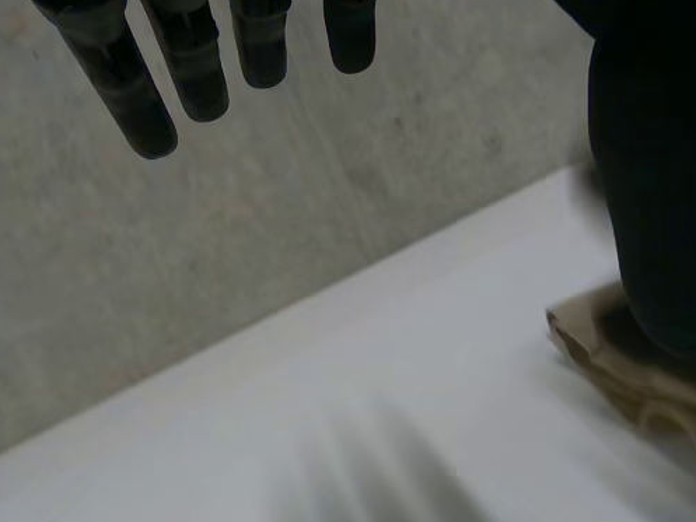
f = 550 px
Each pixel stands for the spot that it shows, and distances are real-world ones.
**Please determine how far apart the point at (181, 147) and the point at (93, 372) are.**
approx 26.3 cm

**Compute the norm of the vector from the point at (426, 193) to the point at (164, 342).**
~34.0 cm

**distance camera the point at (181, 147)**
Looks like 60.0 cm.

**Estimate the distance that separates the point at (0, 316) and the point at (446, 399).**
I'd say 48.4 cm.

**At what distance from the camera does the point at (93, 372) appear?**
60.2 cm.

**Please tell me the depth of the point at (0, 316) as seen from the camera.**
Looks like 58.4 cm.

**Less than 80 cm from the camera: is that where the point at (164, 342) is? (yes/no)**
yes

